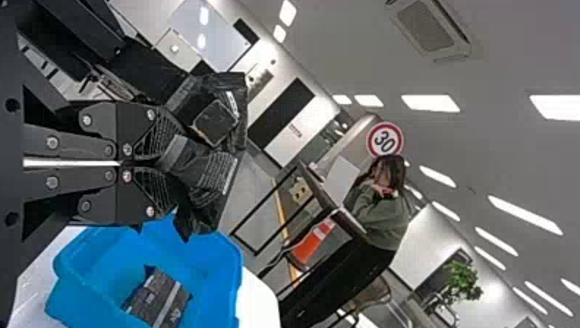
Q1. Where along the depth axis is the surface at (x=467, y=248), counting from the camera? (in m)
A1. roughly 6.62 meters

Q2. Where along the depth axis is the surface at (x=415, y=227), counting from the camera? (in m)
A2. roughly 6.78 meters

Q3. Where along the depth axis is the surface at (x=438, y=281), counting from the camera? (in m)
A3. roughly 6.49 meters

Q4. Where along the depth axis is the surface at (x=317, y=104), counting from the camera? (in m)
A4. roughly 7.30 meters

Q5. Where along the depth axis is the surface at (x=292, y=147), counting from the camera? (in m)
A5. roughly 7.29 meters

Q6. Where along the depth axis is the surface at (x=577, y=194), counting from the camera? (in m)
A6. roughly 3.24 meters

